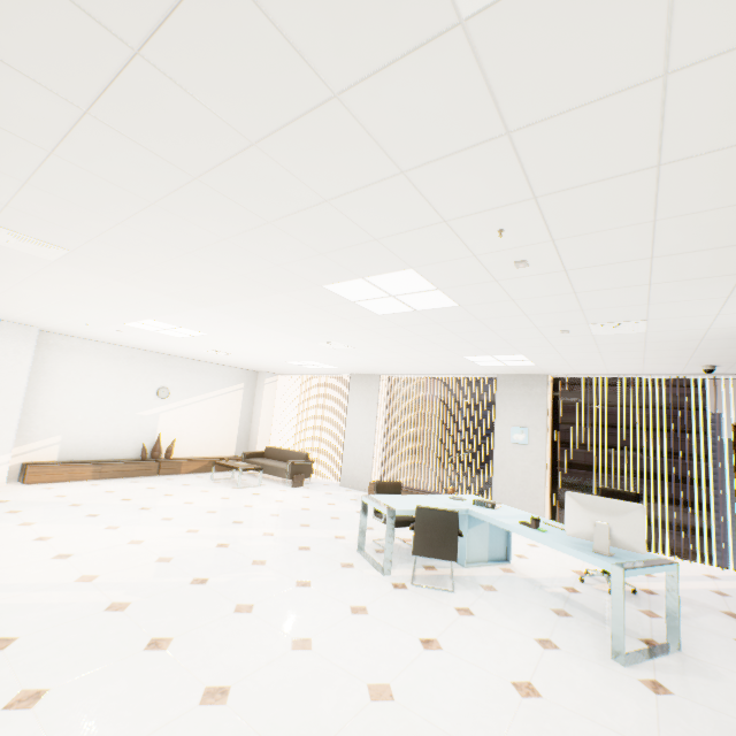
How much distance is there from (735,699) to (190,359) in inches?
427

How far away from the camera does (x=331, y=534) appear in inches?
224

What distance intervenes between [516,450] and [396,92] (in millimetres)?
7173

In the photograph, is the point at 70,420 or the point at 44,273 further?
the point at 70,420

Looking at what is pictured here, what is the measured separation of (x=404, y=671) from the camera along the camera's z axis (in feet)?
8.86

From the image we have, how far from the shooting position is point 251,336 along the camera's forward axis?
6176 millimetres

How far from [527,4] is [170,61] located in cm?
120

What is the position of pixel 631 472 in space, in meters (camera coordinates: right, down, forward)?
(36.82, 14.52, 51.34)

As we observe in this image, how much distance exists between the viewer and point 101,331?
23.1ft

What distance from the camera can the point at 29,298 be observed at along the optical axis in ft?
16.3

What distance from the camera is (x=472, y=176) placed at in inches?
70.3

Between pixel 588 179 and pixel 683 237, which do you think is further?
pixel 683 237

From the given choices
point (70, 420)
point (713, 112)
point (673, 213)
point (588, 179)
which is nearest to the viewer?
point (713, 112)

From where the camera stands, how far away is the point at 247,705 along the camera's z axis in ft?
7.41

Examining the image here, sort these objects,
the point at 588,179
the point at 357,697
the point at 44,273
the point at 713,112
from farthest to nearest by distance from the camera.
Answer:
the point at 44,273, the point at 357,697, the point at 588,179, the point at 713,112

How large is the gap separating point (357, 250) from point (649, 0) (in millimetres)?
1872

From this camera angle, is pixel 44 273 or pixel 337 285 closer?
pixel 337 285

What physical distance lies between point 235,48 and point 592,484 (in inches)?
2549

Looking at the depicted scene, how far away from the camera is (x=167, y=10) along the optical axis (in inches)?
45.5

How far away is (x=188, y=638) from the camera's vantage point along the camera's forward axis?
9.34ft

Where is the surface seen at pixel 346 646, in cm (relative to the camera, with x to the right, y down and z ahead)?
(-17, 222, 293)

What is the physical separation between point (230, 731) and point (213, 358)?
8.35m

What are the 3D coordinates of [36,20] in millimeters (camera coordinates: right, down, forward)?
(-1101, -1154, 1221)
